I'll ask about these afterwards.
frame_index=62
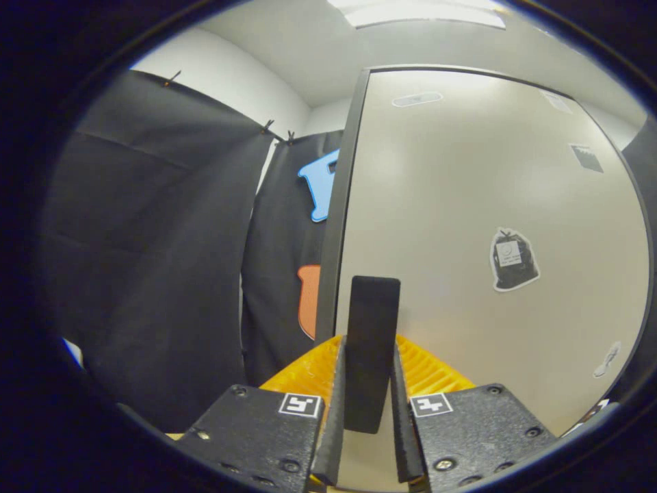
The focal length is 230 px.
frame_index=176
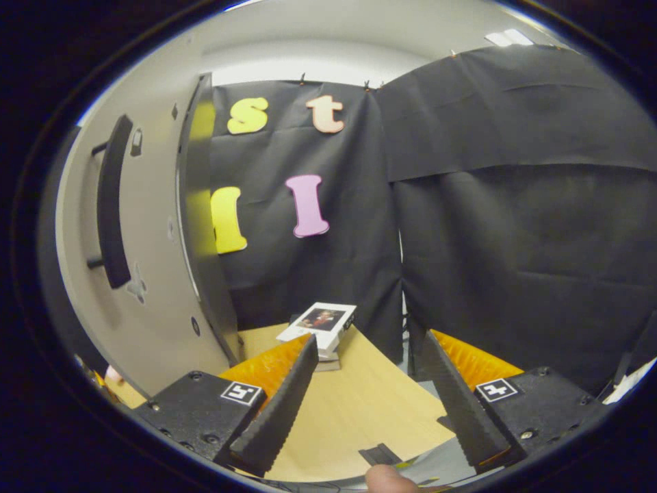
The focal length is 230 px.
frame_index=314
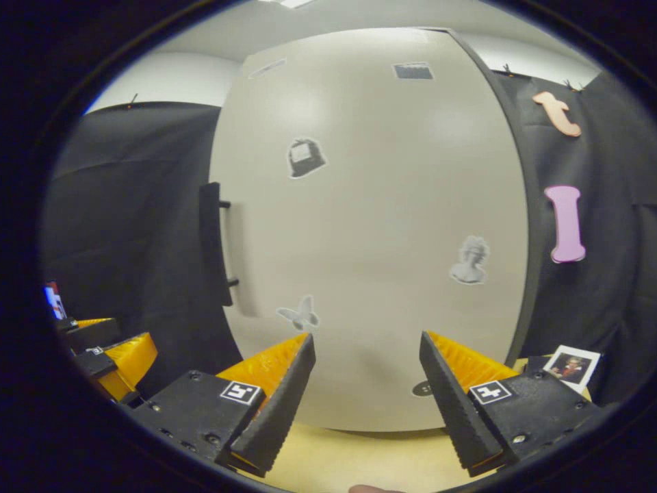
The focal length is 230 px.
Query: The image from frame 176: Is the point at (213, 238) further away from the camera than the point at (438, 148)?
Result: no
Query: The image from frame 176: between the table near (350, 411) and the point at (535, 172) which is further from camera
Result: the point at (535, 172)
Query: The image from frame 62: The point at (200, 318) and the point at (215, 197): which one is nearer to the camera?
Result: the point at (200, 318)
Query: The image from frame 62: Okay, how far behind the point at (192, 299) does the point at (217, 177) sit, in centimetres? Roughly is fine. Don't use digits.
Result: nine centimetres
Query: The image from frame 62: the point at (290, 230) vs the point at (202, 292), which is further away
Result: the point at (290, 230)
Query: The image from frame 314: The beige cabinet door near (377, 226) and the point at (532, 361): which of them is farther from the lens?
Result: the point at (532, 361)
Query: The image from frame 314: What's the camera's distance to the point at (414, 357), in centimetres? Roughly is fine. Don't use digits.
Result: twenty-two centimetres
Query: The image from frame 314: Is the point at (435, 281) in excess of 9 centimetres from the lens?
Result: yes
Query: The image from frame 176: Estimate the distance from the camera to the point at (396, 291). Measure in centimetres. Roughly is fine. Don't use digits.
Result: one hundred sixteen centimetres
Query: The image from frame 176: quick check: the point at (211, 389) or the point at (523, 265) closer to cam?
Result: the point at (211, 389)
